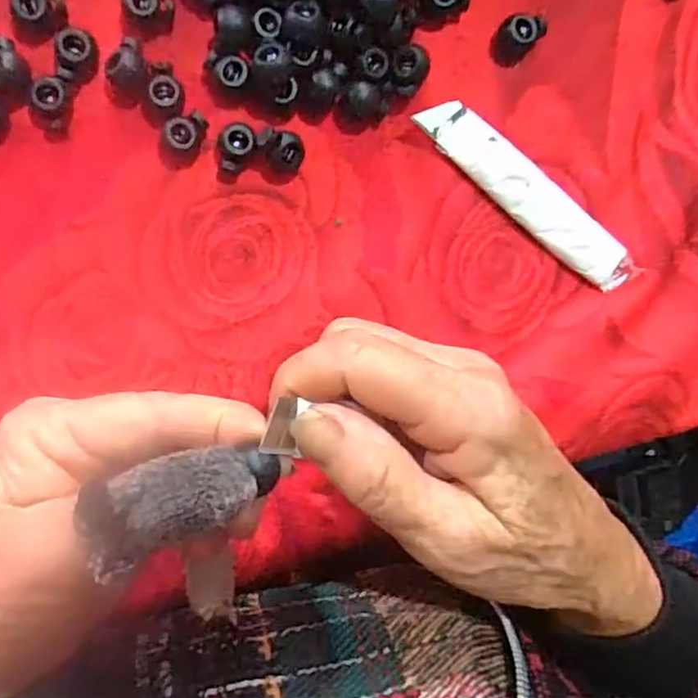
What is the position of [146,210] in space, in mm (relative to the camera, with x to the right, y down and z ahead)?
(-83, -56, 246)

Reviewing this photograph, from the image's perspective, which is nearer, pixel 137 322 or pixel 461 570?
pixel 461 570

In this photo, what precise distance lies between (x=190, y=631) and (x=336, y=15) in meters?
0.239

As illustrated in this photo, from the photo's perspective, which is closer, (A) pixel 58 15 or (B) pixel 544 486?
(B) pixel 544 486

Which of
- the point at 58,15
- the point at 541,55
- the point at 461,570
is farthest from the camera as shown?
the point at 541,55

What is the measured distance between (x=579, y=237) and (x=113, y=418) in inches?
7.99

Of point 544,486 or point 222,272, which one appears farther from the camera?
point 222,272

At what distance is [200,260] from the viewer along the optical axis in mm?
252

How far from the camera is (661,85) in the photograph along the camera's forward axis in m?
0.277

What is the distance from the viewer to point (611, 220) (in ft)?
0.906

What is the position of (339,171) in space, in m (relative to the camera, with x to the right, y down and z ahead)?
(-0.004, -0.075, 0.261)

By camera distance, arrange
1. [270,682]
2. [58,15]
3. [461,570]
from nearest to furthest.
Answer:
[461,570] < [270,682] < [58,15]

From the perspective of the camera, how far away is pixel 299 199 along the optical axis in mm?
258

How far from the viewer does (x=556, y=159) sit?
0.272 m

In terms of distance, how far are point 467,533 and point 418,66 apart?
18.0 centimetres

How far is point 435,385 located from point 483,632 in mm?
110

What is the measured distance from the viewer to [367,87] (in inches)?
9.82

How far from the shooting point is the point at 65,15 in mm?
230

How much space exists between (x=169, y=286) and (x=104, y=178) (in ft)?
0.163

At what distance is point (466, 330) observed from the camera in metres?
0.265

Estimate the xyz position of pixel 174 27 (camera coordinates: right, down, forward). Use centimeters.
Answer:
(-6.9, -12.8, 24.2)

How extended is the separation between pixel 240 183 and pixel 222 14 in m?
0.062

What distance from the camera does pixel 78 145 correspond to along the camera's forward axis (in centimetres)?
23.7
